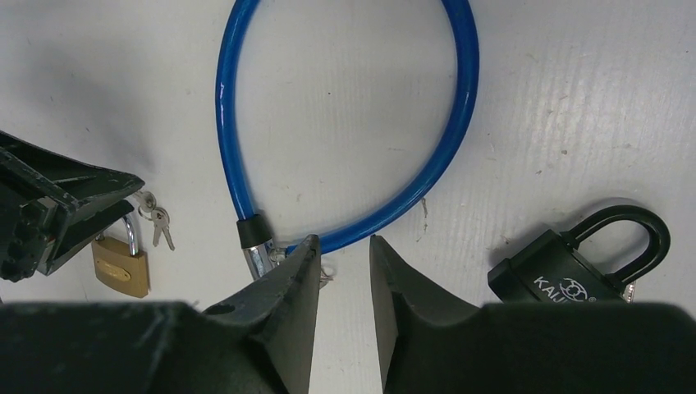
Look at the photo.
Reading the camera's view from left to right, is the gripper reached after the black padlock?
No
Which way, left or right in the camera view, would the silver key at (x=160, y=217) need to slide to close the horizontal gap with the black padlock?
Right
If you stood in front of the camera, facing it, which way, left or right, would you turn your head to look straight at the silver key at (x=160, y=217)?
Right
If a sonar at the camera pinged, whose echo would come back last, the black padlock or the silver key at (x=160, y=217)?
The silver key
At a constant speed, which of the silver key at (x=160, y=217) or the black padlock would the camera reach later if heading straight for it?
The silver key
